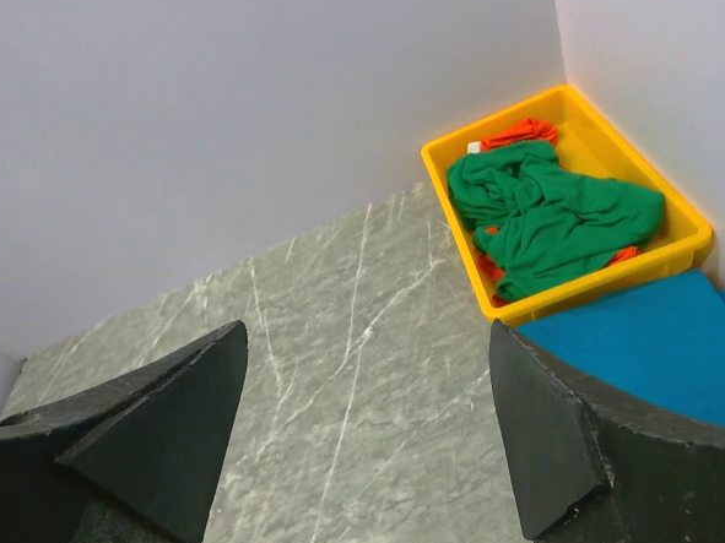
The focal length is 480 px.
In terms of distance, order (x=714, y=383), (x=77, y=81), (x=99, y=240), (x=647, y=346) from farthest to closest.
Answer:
(x=99, y=240), (x=77, y=81), (x=647, y=346), (x=714, y=383)

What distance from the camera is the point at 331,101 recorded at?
720mm

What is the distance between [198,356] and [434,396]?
1.575ft

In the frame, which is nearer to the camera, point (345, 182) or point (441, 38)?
point (441, 38)

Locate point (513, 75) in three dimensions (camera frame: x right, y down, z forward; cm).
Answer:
(22.8, -29.6, 71.8)

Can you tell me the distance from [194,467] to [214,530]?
1.800ft

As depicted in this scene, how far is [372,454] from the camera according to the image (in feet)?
1.797

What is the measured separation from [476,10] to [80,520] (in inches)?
28.67

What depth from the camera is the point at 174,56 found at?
2.152 feet

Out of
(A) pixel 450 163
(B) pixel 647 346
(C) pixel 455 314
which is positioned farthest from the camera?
(A) pixel 450 163

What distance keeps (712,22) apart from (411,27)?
37.9 centimetres

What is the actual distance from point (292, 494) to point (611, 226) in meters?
0.486

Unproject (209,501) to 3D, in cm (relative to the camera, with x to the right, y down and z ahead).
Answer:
(-3.8, 5.7, 11.9)

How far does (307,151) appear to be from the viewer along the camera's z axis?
2.527ft

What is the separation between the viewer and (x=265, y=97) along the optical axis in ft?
2.316

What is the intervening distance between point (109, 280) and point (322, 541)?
64.5 centimetres

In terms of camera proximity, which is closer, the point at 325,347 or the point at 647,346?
the point at 647,346

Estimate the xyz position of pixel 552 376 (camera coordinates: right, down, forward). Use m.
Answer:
(0.039, 0.021, 0.096)

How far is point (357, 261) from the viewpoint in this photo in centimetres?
76.9

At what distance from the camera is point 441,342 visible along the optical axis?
1.980 feet

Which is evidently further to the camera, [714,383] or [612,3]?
[612,3]

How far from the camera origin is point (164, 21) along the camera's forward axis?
0.626 meters

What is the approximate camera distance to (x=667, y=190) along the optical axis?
0.525 metres
